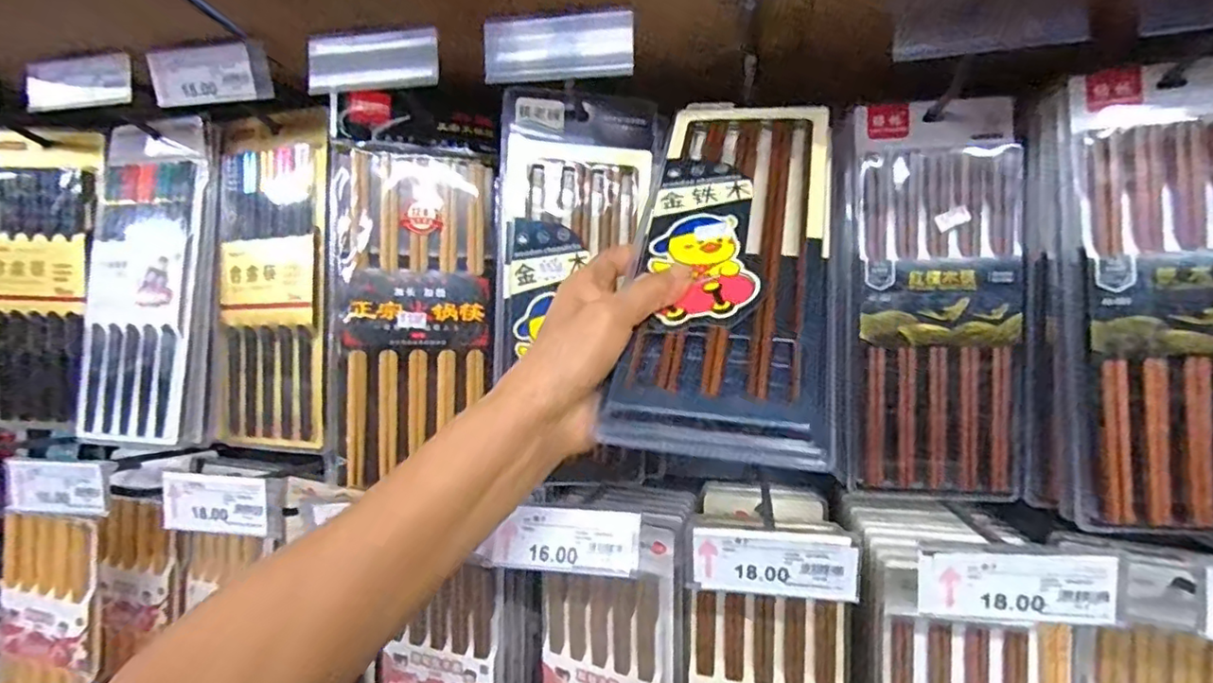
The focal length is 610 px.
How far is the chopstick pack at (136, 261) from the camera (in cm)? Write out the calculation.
Edges: (158, 120), (126, 443)
Physical size ≈ 28.1 cm
Apparent size = √((158 - 126)² + (443 - 120)²) = 325 px
Depth = focal length × physical size / apparent size = 610 × 28.1 / 325 = 52.7 cm
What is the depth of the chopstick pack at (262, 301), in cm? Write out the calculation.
Edges: (276, 112), (266, 449)
Physical size ≈ 28.5 cm
Apparent size = √((276 - 266)² + (449 - 112)²) = 337 px
Depth = focal length × physical size / apparent size = 610 × 28.5 / 337 = 51.6 cm
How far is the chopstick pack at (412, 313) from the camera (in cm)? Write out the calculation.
Edges: (372, 91), (372, 484)
Physical size ≈ 31.5 cm
Apparent size = 484 - 91 = 393 px
Depth = focal length × physical size / apparent size = 610 × 31.5 / 393 = 48.9 cm
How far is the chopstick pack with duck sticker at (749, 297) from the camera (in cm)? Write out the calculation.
Edges: (722, 104), (712, 459)
Physical size ≈ 21.0 cm
Apparent size = √((722 - 712)² + (459 - 104)²) = 355 px
Depth = focal length × physical size / apparent size = 610 × 21.0 / 355 = 36.1 cm
